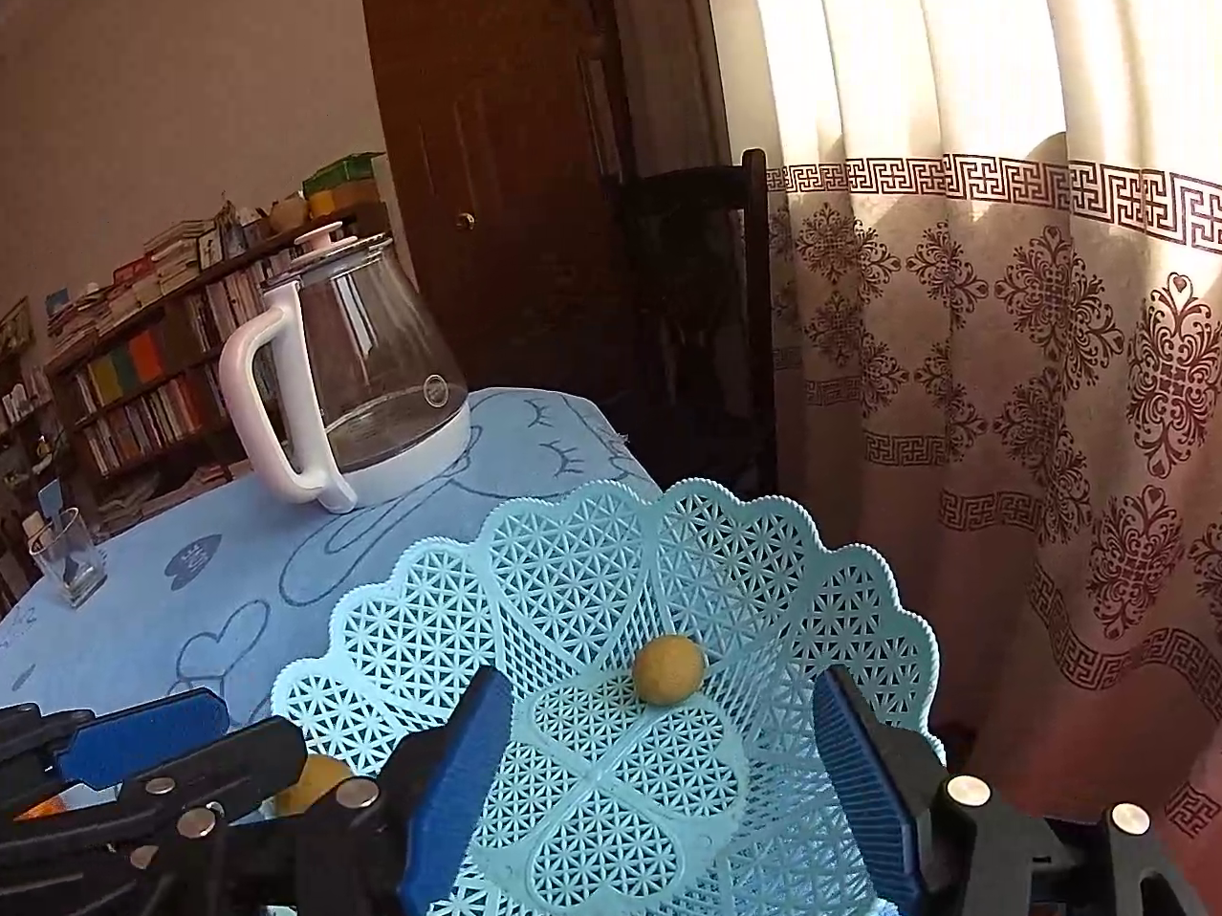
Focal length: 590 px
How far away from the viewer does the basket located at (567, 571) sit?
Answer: 25 centimetres
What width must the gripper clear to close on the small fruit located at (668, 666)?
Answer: 3 centimetres
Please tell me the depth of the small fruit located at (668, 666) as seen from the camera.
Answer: 21 centimetres
